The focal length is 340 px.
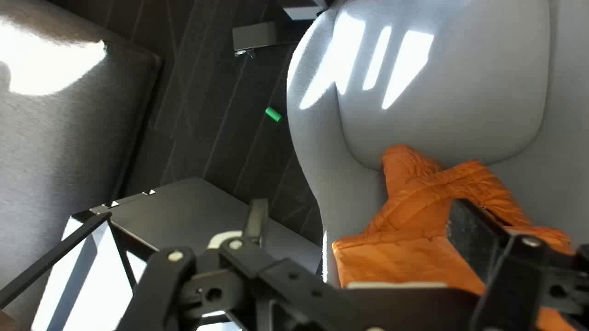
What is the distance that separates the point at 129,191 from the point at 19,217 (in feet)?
1.314

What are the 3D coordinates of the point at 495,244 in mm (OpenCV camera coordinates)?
(73, 28, 125)

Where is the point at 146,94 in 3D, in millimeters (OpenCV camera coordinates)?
(-581, -282, 1301)

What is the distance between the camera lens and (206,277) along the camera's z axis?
0.363 feet

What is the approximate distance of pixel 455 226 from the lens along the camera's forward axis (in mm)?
153

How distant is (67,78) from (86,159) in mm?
289

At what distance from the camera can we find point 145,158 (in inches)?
54.86

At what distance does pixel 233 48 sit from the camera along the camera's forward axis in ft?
3.694

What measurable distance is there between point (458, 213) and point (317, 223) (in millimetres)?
1139

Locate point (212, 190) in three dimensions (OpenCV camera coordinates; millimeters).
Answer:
(-305, 82, 1224)

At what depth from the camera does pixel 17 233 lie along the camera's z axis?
3.574 feet

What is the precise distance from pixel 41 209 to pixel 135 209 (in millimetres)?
496

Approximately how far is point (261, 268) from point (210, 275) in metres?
0.024

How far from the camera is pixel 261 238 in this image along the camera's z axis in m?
0.127

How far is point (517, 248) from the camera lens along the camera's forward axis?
0.113 meters

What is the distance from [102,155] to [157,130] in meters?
0.237

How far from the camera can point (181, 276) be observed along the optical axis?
0.100 m

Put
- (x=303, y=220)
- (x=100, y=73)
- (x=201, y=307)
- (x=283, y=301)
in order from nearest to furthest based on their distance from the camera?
(x=283, y=301) → (x=201, y=307) → (x=100, y=73) → (x=303, y=220)

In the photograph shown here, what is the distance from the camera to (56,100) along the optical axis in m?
0.995

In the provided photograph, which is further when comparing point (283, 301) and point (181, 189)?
point (181, 189)

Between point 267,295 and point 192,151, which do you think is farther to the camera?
point 192,151

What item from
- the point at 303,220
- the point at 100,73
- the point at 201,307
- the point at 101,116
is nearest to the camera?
the point at 201,307
